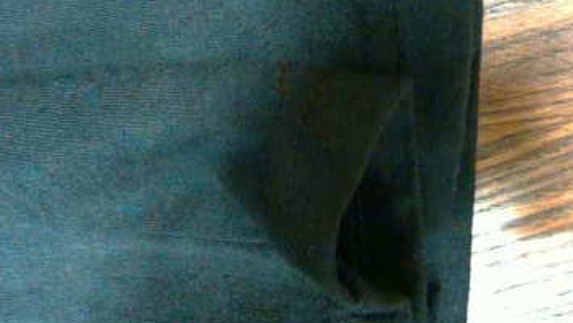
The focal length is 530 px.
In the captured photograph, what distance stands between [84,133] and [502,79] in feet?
0.315

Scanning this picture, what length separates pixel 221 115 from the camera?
120 millimetres

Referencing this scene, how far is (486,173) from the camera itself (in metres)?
0.116

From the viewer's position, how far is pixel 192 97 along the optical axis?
0.120 meters

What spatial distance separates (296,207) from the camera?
0.116 metres

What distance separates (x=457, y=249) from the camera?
0.118 metres

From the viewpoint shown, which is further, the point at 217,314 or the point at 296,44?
the point at 217,314

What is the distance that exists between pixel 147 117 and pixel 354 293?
0.205 feet

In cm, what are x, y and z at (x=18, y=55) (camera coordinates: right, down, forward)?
(-6.3, -2.5, 12.7)

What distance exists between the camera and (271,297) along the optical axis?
13.0cm

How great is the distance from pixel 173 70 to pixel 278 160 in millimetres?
31

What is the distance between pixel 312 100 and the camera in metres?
0.114

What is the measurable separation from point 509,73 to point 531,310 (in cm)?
5.7

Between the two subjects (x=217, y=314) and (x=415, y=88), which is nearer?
(x=415, y=88)

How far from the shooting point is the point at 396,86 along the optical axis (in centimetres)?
10.6

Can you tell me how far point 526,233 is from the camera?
0.385ft

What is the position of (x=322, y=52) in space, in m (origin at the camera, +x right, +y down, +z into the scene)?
(0.008, -0.023, 0.112)

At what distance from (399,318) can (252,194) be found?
0.046 metres

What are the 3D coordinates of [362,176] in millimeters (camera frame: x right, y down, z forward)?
(17, 3, 113)

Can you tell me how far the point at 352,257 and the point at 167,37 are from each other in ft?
0.212
